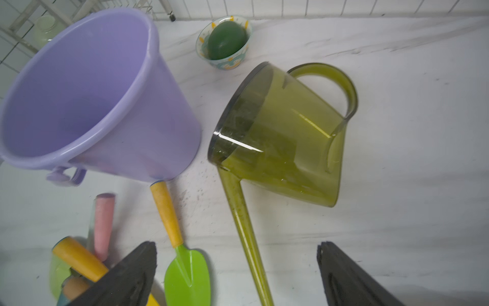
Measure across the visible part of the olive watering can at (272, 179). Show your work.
Real size ≈ 14.8 cm
Opposite edges: (218, 168), (337, 194)
Size in pixels = √((337 − 218)² + (194 − 168)²) = 122 px
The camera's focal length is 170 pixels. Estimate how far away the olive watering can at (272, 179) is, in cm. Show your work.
Distance from the camera = focal length × real size ÷ size in pixels = 170 × 14.8 ÷ 122 = 20.6 cm
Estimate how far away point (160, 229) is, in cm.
29.2
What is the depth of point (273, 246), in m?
0.244
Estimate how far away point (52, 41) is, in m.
0.238
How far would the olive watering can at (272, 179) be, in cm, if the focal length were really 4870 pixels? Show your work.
Distance from the camera = focal length × real size ÷ size in pixels = 4870 × 14.8 ÷ 122 = 590.8 cm
